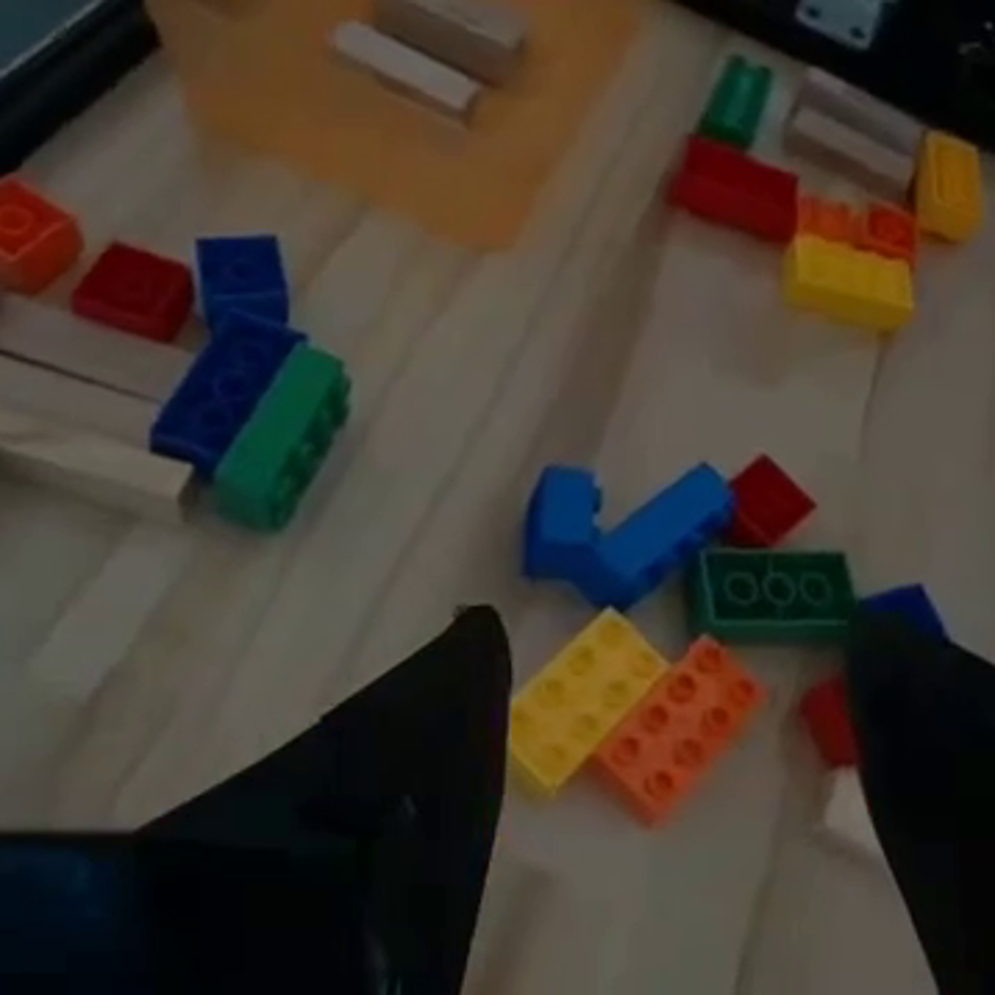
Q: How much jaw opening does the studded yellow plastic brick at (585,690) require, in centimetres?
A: Just about 3.1 centimetres.
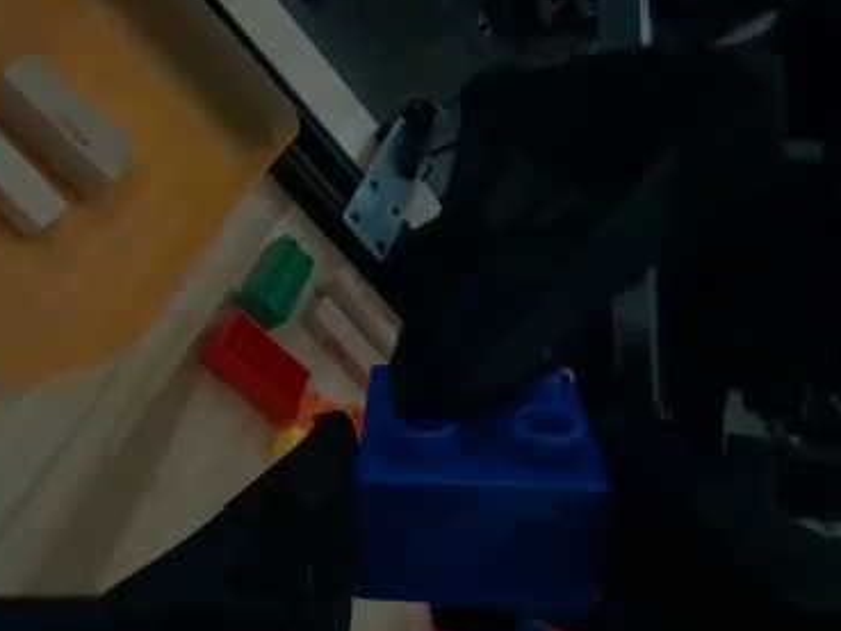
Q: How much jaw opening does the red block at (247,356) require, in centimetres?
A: Just about 3.8 centimetres.
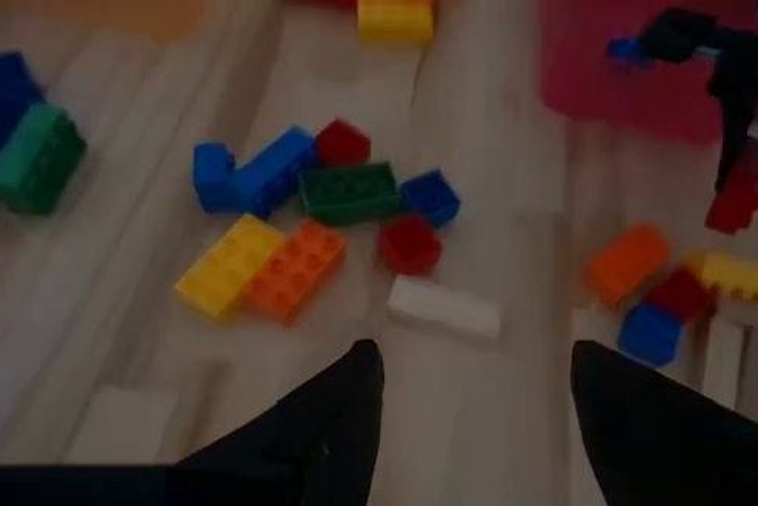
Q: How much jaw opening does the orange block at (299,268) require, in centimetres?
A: Just about 3.4 centimetres.
